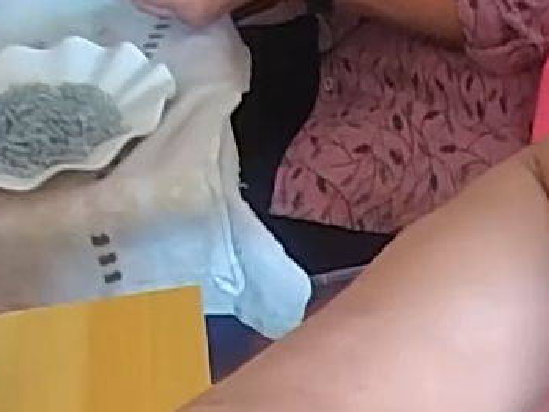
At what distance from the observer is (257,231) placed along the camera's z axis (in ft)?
1.888

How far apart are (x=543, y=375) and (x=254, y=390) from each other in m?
0.130

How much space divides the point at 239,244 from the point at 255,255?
1.4 cm

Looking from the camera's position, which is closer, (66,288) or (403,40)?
(66,288)

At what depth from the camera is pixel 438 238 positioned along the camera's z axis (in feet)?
1.076

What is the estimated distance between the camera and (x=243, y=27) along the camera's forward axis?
88.2 cm

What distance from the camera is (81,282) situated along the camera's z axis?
1.907 feet

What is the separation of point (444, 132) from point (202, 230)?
247mm

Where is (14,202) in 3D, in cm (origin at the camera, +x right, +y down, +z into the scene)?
(-16.2, -0.2, 55.9)

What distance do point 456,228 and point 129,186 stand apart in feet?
0.916

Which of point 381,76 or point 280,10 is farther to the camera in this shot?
point 280,10

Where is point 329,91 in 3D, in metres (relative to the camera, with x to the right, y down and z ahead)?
(0.050, -0.103, 0.801)

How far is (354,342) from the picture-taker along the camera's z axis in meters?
0.284

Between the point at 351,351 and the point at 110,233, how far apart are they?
0.313 meters

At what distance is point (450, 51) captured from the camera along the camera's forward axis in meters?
0.713

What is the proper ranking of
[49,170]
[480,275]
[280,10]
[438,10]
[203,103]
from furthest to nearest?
[280,10], [438,10], [203,103], [49,170], [480,275]

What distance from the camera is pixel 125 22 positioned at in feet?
2.487

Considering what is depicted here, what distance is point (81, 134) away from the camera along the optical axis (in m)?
0.594

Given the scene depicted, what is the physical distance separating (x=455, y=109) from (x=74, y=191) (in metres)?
0.321

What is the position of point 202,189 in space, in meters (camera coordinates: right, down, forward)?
(-0.045, -0.010, 0.557)

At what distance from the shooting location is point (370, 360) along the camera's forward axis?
0.922ft

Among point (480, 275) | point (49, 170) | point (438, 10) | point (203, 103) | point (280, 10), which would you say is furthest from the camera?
point (280, 10)

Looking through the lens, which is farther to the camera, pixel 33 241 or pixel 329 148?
pixel 329 148
